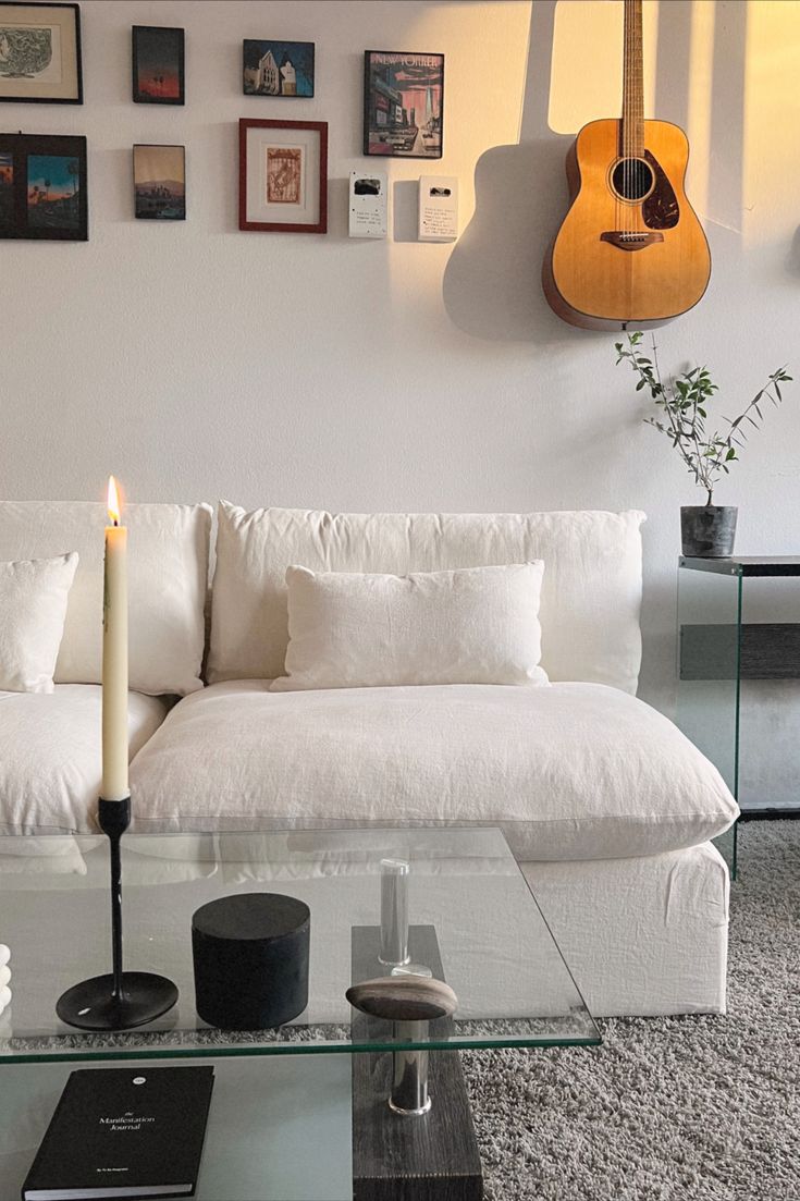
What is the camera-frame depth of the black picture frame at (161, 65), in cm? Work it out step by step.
Edges: (157, 26), (157, 105)
Real size across the line of sight ≈ 19.2 cm
Size in the image = 105 - 26 = 79 px
Focal length ≈ 1030 px
Depth = focal length × real size / size in the image = 1030 × 19.2 / 79 = 250.3 cm
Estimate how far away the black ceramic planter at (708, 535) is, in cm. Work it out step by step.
Edges: (680, 531), (736, 531)
Real size across the line of sight ≈ 13.5 cm
Size in the image = 736 - 680 = 56 px
Depth = focal length × real size / size in the image = 1030 × 13.5 / 56 = 248.3 cm
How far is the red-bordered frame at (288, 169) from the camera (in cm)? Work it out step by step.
Edges: (283, 119), (283, 233)
Real size across the line of sight ≈ 28.4 cm
Size in the image = 233 - 119 = 114 px
Depth = focal length × real size / size in the image = 1030 × 28.4 / 114 = 256.6 cm
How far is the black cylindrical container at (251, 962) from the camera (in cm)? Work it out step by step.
Edges: (251, 893), (251, 1032)
Real size across the line of sight ≈ 13.1 cm
Size in the image = 1032 - 893 = 139 px
Depth = focal length × real size / size in the image = 1030 × 13.1 / 139 = 97.1 cm
